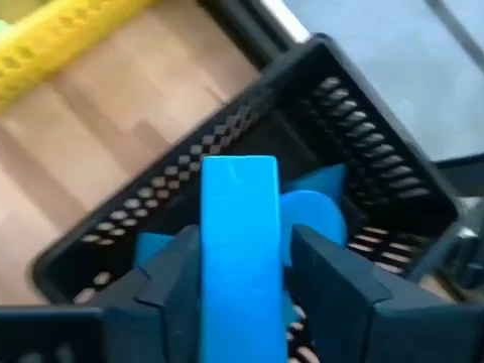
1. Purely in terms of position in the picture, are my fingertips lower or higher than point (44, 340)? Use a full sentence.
The fingertips are higher in the picture.
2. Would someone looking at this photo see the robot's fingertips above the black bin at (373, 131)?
No.
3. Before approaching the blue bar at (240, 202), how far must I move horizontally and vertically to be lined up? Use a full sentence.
For the TCP to aim directly at the blue bar, the required in-plane correction is 0.4 centimeters left and 1.7 centimeters up.
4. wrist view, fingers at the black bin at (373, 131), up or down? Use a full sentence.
From the wrist cam's viewpoint, getting the tool on the black bin means going up.
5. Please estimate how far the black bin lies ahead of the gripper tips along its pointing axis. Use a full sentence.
The forward distance from the fingertips along the gripper's pointing direction to the black bin is 5.9 centimeters.
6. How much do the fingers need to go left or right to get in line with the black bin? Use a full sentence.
Taken left-right from the claw, the black bin is located 6.4 centimeters right.
